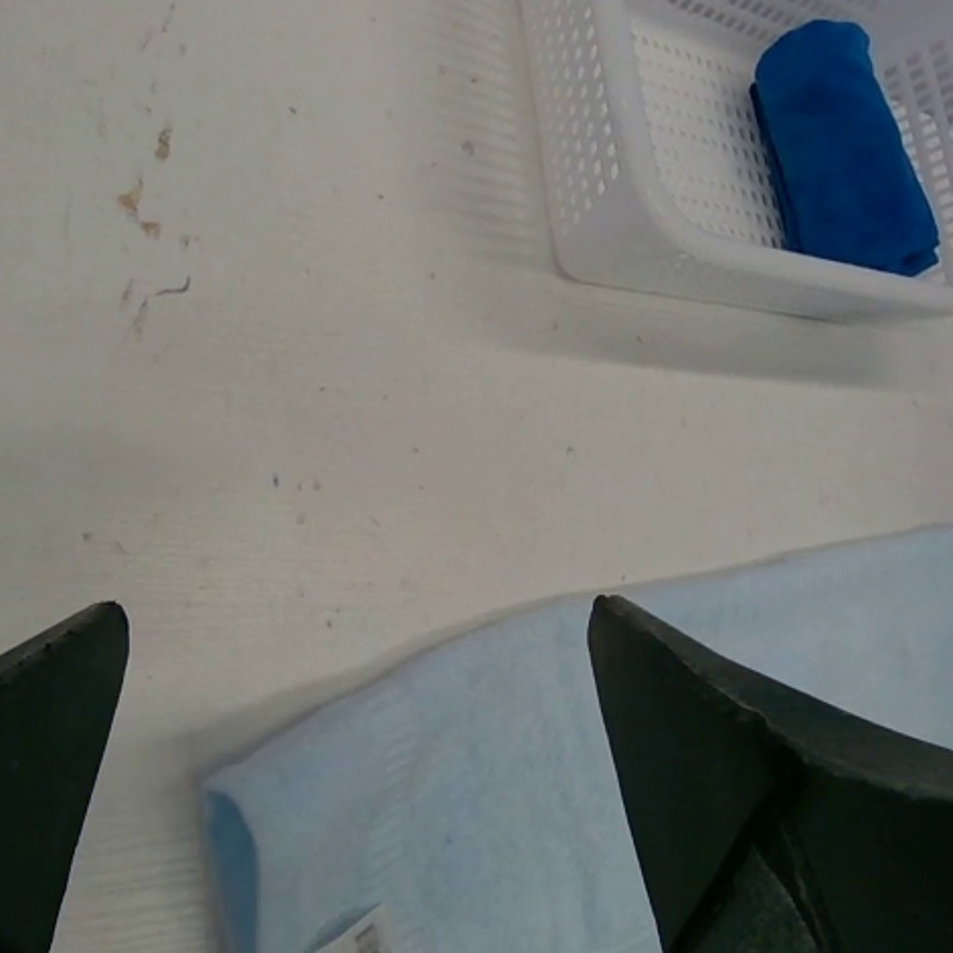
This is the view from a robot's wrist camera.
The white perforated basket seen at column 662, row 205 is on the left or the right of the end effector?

Right

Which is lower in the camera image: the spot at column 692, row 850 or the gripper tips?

The spot at column 692, row 850

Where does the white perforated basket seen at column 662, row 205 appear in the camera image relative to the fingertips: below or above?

Above

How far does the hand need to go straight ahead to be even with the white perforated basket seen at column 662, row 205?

Approximately 21.6 centimetres

